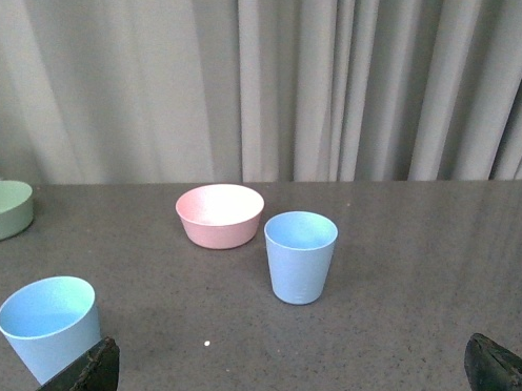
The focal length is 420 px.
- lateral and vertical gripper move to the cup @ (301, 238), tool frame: Right 0.04 metres, down 0.16 metres.
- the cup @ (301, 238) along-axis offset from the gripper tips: 0.35 metres.
